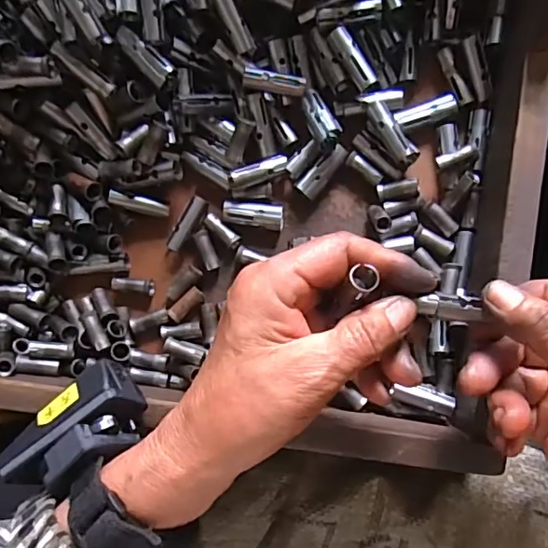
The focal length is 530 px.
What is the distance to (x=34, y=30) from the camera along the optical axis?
0.307 m

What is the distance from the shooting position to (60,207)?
0.330 m

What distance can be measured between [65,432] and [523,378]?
8.48 inches

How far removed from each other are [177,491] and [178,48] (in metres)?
0.242

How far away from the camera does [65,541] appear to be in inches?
8.88

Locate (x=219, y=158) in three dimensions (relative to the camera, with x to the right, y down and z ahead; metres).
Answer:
(-0.033, -0.071, 0.339)

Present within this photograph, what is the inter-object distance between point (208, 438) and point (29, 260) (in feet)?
0.602

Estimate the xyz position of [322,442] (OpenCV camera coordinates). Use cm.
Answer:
(2.6, 8.8, 27.2)

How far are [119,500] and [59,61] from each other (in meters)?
0.233

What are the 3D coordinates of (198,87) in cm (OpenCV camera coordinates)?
(-4.6, -11.3, 33.8)

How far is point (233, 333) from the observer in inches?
8.55

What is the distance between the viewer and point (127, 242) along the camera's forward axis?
34.6 cm

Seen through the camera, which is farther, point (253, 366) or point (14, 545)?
point (14, 545)

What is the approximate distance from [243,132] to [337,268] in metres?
0.137

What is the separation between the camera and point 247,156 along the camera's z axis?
0.333 m

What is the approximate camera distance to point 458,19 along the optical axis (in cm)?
32.5

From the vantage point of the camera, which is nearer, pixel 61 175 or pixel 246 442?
pixel 246 442

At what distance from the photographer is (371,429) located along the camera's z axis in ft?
0.901

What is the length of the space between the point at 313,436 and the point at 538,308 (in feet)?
0.411

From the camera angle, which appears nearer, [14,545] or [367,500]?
[14,545]

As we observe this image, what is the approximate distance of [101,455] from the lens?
244mm

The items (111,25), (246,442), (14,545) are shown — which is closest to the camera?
(246,442)

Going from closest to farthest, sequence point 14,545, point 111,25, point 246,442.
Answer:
point 246,442
point 14,545
point 111,25
